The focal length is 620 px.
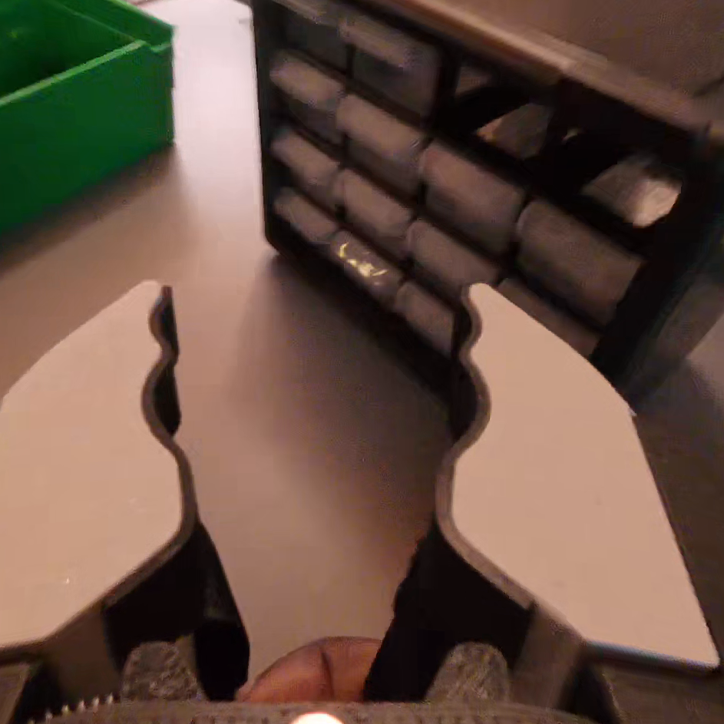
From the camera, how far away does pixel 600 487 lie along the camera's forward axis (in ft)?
0.271

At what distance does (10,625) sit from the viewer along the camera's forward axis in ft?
0.203

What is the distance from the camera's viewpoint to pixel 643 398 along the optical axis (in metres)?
0.386

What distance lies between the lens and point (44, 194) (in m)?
0.461

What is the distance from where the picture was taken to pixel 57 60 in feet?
1.939

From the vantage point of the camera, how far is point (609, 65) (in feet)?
0.715

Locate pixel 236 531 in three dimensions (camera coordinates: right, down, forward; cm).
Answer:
(-6.8, 8.7, 32.5)

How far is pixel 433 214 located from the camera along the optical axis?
324 millimetres

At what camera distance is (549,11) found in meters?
0.248

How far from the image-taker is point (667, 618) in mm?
69
